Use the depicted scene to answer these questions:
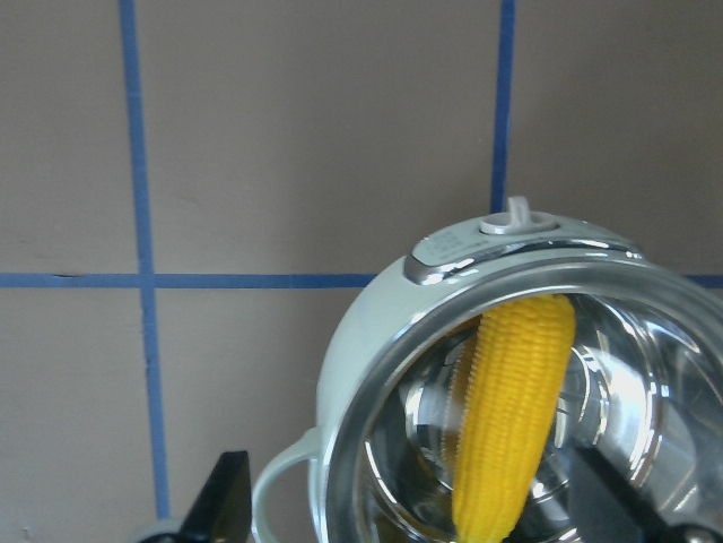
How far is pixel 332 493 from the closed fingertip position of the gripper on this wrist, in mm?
107

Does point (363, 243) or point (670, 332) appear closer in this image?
point (670, 332)

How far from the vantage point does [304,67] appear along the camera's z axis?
1.116 ft

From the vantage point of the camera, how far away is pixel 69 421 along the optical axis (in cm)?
37.6

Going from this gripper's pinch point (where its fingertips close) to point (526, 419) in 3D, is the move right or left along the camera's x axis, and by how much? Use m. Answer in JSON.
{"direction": "right", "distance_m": 0.077}

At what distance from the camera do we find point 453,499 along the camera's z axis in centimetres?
32.8

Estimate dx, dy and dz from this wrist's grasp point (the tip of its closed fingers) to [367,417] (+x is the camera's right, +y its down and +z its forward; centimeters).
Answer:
(-1.1, 1.2, 9.1)

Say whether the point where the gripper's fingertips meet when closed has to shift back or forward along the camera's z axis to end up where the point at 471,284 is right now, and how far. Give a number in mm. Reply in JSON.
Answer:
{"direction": "forward", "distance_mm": 76}

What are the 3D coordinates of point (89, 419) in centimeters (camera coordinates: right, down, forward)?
(-20.0, 10.7, 37.7)

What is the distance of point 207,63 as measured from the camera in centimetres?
33.7

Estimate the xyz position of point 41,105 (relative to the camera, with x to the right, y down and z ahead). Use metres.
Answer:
(-0.210, -0.107, 0.337)

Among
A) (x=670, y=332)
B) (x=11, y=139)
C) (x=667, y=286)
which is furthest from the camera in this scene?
(x=11, y=139)

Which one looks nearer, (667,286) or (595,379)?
(667,286)

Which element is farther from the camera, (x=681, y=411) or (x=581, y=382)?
(x=581, y=382)

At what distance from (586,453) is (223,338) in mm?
282

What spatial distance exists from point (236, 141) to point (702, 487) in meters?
0.355

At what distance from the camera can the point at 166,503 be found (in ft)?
1.285

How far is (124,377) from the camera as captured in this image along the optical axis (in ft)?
1.221

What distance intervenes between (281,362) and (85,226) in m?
0.162

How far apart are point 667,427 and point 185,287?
12.89 inches

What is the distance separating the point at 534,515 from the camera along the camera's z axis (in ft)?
1.119

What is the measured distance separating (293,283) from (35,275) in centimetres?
17.5

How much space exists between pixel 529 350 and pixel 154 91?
28.2cm

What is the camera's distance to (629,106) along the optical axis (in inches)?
13.97

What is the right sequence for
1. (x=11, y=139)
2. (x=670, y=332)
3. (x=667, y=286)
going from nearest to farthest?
1. (x=667, y=286)
2. (x=670, y=332)
3. (x=11, y=139)

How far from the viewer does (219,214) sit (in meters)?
0.355

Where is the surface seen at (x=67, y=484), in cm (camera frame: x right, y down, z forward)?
(-22.1, 15.8, 38.5)
